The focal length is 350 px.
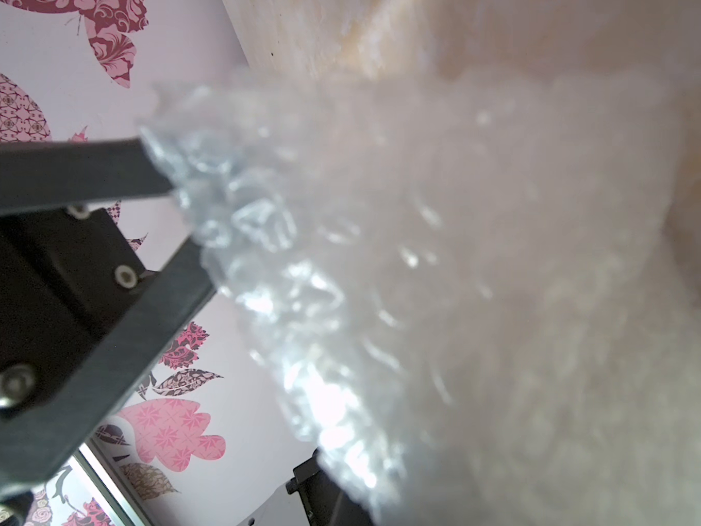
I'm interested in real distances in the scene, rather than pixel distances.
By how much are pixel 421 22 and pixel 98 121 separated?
56.6 cm

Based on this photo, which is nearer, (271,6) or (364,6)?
(364,6)

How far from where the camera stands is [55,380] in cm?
8.4

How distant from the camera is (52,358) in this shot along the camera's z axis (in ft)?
0.277

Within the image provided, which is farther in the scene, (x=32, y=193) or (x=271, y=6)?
(x=271, y=6)

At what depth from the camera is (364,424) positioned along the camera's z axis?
6.2 centimetres

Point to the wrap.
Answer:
(438,280)

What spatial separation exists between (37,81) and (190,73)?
187 millimetres

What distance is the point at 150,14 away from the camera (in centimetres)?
53.2

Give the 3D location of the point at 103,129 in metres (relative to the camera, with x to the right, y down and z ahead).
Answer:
(-0.354, -0.182, 0.537)

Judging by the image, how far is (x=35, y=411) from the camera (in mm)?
80

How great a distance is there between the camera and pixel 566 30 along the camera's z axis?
8.3 cm

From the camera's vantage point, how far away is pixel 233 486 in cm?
67.4

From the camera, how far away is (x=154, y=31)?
53.6 cm

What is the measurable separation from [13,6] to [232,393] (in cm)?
59.9

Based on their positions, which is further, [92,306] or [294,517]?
[294,517]

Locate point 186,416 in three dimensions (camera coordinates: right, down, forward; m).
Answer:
(-0.273, 0.241, 0.632)

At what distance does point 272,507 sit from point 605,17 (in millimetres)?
392
